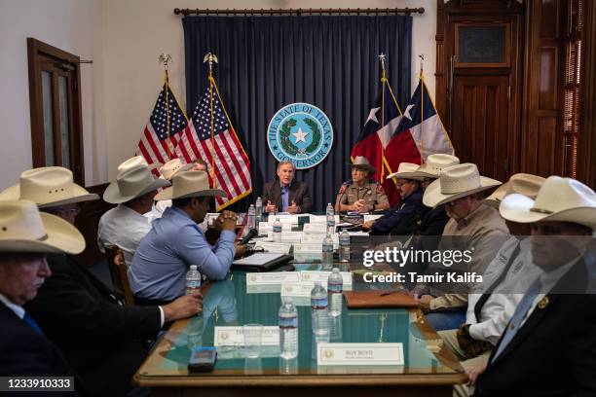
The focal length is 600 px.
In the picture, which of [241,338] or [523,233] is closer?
[241,338]

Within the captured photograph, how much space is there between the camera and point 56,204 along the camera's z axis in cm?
248

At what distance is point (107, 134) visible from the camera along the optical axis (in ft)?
23.5

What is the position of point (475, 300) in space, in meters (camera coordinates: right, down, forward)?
(0.79, 0.45, 2.65)

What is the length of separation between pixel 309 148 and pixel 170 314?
4977mm

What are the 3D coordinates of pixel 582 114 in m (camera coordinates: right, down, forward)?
(2.48, -0.73, 5.20)

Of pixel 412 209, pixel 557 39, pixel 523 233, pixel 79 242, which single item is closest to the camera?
pixel 79 242

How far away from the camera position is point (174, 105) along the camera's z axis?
22.2 feet

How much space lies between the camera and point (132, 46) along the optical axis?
7.01 metres

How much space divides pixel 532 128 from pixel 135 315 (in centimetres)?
537

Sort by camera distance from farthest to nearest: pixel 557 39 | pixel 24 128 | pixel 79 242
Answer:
pixel 557 39 → pixel 24 128 → pixel 79 242

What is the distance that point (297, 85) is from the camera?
6961 millimetres

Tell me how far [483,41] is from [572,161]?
1.81m

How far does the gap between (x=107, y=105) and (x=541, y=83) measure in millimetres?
4921

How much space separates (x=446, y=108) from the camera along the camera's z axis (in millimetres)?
6938

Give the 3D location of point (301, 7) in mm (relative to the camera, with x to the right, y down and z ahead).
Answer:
(39, -2203, 6891)

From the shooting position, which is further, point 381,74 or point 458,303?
point 381,74

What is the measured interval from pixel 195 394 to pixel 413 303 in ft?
3.25

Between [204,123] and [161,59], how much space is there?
0.81 metres

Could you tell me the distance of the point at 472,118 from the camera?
6.99m

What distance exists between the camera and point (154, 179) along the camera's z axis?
3.41 meters

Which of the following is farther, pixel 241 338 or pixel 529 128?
pixel 529 128

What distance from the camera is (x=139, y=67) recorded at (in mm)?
7039
